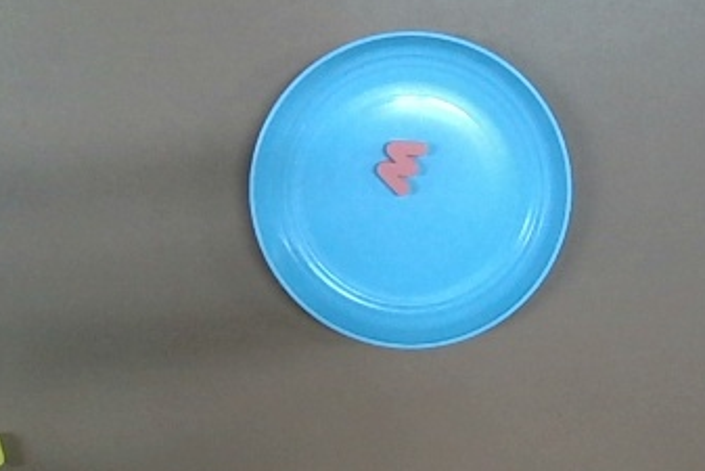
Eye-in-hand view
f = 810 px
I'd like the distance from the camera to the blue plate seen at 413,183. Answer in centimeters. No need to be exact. 51
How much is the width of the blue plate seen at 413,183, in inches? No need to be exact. 8
